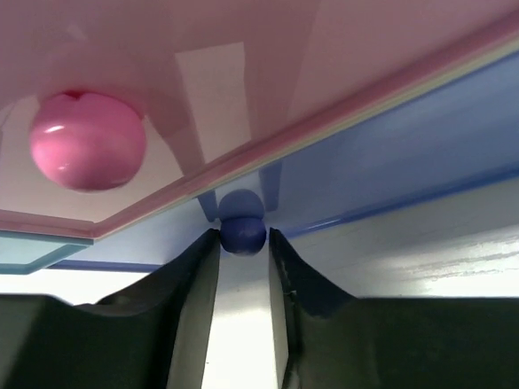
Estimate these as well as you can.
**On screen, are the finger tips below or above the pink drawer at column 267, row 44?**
The finger tips appear below the pink drawer at column 267, row 44 in the picture.

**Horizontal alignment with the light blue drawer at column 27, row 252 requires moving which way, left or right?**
My answer: left.

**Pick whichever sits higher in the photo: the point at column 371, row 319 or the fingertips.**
The fingertips are higher in the photo.

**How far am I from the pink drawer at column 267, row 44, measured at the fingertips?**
The pink drawer at column 267, row 44 is 10.5 cm away.

